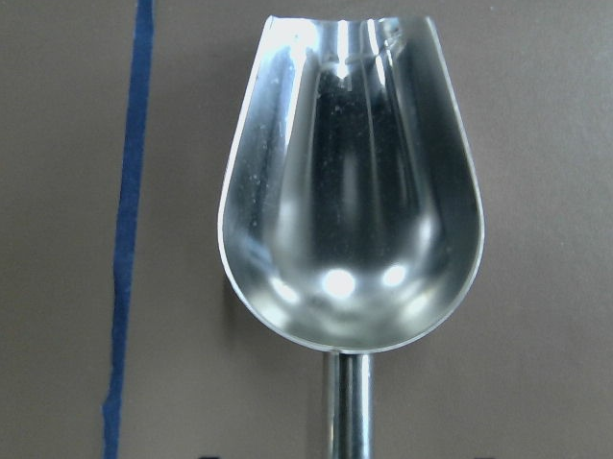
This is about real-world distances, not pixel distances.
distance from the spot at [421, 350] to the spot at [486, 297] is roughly 0.039 metres
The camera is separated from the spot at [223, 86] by 0.212 metres.
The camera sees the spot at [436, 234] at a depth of 0.193 metres.
